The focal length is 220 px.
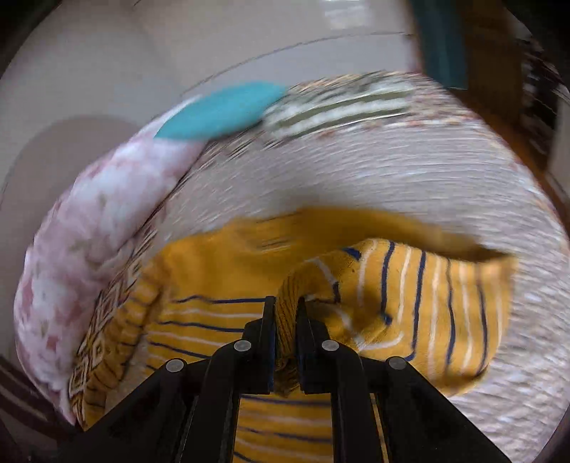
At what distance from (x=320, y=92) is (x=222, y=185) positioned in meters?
0.383

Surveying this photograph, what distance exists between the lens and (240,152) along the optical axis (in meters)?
0.600

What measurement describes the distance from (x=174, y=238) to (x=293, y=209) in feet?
0.932

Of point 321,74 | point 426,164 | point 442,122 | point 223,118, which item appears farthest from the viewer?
point 321,74

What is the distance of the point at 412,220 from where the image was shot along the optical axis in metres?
0.253

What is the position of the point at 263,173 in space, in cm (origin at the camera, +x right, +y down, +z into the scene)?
(-4.1, -15.8, 46.7)

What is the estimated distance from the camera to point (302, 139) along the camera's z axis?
1.655 ft

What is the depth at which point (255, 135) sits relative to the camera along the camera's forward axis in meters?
0.630

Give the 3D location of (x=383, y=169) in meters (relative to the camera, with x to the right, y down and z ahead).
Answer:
(0.179, -0.133, 0.338)

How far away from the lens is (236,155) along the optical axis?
59.3 cm

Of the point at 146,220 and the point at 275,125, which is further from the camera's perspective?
the point at 146,220

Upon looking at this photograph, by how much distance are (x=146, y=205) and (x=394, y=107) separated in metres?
0.768

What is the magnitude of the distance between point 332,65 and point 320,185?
68.23 inches

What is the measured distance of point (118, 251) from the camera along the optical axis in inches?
20.37

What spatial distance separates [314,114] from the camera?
48.2 cm

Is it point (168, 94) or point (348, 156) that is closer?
point (348, 156)

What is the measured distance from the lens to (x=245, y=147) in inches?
23.80

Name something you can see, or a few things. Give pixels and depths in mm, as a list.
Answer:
- blue pillow (221, 110): 542 mm
